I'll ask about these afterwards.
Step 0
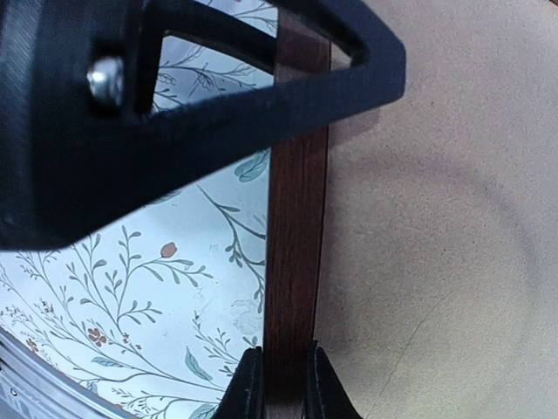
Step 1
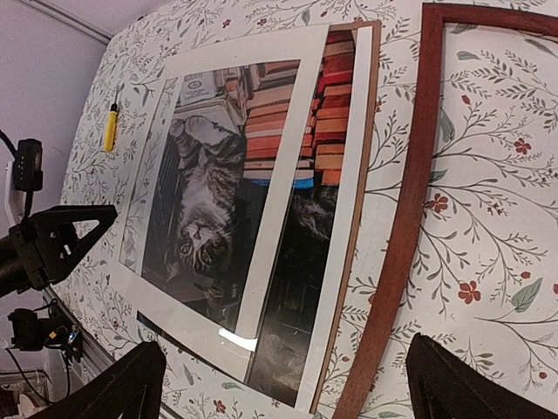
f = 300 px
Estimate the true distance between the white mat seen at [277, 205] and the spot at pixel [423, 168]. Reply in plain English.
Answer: They're about 0.141 m apart.
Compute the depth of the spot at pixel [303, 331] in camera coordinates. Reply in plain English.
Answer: The spot at pixel [303, 331] sits about 0.255 m away.
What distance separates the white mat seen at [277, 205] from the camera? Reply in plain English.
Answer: Looks like 0.290 m.
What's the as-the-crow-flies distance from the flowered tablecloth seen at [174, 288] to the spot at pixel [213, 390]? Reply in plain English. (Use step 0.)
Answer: About 0.077 m, straight-line.
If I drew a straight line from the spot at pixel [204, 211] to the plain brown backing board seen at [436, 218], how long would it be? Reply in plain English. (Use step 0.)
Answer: roughly 0.115 m
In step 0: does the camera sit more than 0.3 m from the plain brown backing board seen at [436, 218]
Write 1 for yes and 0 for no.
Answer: 0
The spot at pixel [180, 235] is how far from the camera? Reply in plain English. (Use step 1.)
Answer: Depth: 0.353 m.
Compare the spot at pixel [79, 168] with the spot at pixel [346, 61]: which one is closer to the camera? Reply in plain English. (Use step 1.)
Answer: Should be the spot at pixel [346, 61].
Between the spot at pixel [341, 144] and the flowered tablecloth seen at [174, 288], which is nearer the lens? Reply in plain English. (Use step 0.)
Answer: The spot at pixel [341, 144] is closer.
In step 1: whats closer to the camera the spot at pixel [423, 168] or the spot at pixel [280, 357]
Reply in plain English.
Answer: Pretty sure it's the spot at pixel [423, 168].
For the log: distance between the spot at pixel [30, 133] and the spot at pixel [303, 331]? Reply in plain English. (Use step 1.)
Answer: Around 0.811 m, point to point.
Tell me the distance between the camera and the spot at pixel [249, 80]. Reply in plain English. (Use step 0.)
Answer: That's 0.142 m.
